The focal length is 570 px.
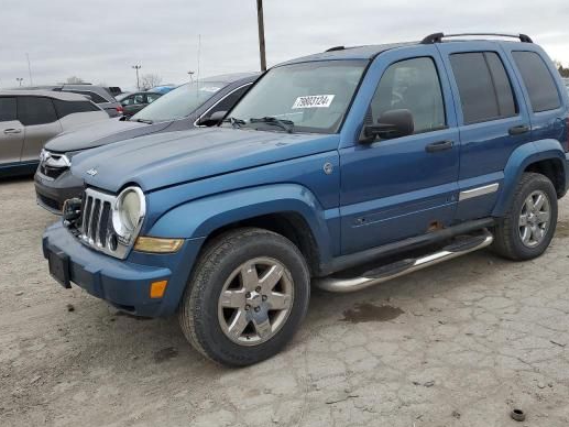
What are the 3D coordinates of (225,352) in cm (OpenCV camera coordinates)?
(-34, 79, 324)

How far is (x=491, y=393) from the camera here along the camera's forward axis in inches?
117

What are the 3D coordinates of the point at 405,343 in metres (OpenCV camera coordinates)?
(0.77, 0.83, 3.58)

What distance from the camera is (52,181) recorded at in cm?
601

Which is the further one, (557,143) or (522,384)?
(557,143)

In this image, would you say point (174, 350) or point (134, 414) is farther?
point (174, 350)

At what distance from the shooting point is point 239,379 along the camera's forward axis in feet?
10.8

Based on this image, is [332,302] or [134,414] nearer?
[134,414]

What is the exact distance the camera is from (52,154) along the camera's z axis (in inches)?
249

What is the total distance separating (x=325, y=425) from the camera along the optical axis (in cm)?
281

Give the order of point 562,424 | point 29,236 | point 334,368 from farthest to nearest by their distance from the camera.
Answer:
1. point 29,236
2. point 334,368
3. point 562,424

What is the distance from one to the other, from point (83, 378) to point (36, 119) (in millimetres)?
7306

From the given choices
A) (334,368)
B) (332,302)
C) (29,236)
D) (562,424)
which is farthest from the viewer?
(29,236)

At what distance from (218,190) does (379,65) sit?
5.06 ft

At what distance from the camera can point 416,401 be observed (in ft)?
9.68

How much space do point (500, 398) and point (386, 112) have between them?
5.82 ft

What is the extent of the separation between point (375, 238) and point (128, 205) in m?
1.63

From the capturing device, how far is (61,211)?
570 cm

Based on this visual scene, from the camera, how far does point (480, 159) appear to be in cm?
432

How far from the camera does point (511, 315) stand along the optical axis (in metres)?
3.91

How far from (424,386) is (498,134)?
7.44ft

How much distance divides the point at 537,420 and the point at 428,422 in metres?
0.53

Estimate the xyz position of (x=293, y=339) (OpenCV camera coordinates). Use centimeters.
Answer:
(6, 82, 371)
